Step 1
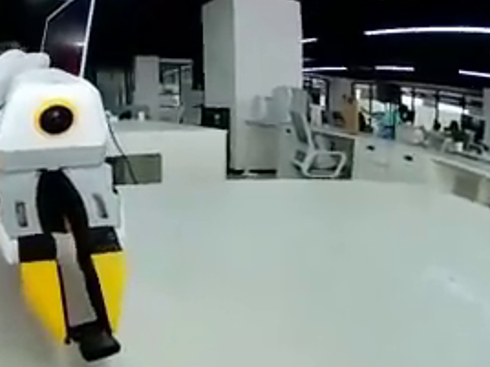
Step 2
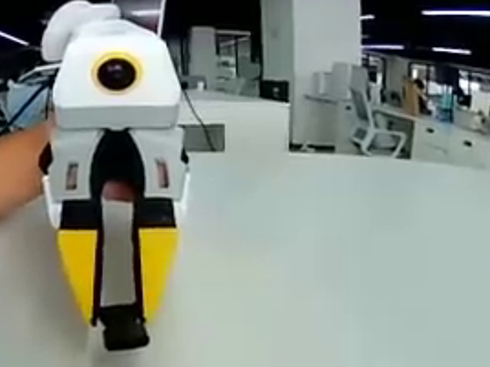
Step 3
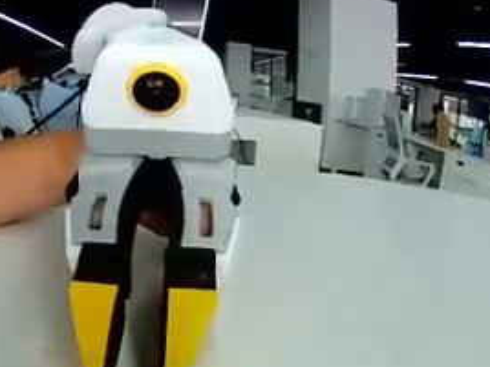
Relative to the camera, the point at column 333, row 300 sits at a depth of 0.24 meters.
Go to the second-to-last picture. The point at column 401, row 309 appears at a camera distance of 0.24 meters.
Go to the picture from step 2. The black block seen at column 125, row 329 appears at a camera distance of 0.16 meters.
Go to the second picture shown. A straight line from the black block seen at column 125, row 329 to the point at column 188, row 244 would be 0.15 meters long.
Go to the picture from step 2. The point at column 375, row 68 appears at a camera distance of 5.72 meters.
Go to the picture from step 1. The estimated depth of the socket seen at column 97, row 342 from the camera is 0.17 meters.
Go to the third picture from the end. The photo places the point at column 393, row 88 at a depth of 5.20 meters.
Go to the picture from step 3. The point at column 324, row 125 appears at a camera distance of 4.92 meters.
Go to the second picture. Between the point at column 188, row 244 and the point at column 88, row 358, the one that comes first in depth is the point at column 88, row 358.
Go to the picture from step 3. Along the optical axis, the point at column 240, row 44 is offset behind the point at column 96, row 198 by 5.66 meters.
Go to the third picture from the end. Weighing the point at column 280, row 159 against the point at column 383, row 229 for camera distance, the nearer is the point at column 383, row 229.
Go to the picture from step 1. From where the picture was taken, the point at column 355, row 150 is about 3.15 meters away.
